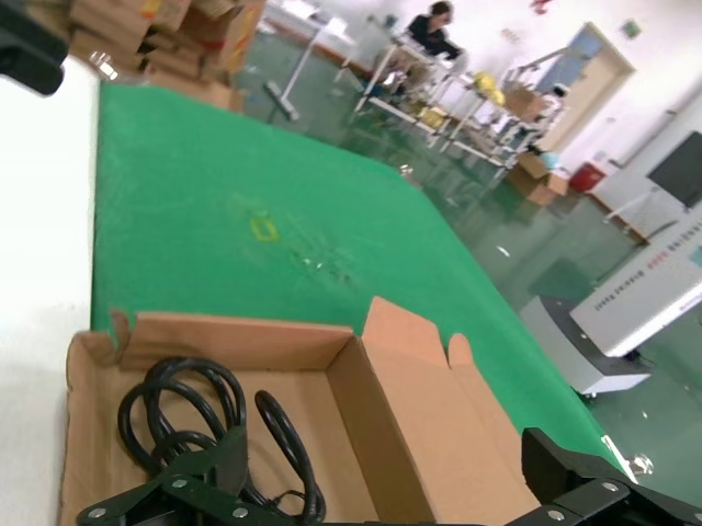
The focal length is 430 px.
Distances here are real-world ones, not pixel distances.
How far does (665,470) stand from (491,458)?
8.183 feet

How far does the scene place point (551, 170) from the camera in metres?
4.96

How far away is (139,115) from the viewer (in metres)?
0.55

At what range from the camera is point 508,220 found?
408.2 centimetres

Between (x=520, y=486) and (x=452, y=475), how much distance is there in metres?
0.13

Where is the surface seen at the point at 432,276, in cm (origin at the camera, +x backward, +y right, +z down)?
(-64.7, 11.9, 1.7)

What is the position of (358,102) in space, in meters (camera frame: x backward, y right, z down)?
(-4.410, 0.049, -1.678)

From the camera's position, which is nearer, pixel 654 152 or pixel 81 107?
pixel 81 107

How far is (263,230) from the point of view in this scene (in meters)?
0.51

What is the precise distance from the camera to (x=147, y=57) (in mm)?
1351

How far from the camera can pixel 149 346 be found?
28.4 centimetres

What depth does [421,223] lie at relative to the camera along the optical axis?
30.41 inches

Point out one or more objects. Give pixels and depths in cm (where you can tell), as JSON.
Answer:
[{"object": "box floor", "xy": [111, 472], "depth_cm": 24.3}, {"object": "cord", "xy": [188, 407]}]

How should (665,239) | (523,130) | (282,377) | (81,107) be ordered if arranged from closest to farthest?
(282,377), (81,107), (665,239), (523,130)

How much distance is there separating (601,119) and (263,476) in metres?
6.83

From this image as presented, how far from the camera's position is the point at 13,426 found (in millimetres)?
243

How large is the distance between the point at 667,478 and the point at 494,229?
2.12 metres

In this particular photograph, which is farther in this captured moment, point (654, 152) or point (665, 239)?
point (654, 152)
